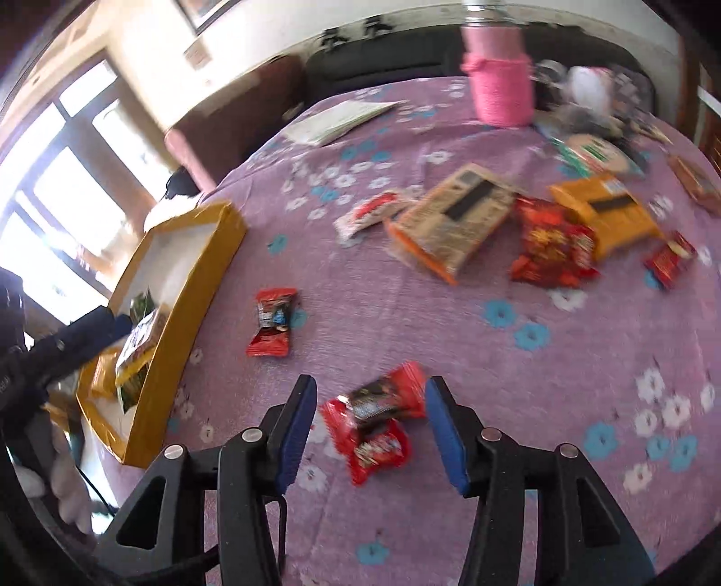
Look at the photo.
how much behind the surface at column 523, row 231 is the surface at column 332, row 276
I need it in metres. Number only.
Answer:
0.062
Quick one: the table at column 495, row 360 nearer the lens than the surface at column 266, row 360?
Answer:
Yes
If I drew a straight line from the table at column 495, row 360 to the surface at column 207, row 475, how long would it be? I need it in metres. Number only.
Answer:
0.156
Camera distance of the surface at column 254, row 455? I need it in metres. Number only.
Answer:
0.068
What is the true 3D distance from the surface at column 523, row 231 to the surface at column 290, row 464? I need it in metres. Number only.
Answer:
0.191
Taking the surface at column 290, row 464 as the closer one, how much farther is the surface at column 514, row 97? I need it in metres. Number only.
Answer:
0.150
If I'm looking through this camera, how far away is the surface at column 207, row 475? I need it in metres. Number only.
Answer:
0.061
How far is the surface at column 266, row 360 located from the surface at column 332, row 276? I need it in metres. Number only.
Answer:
0.087
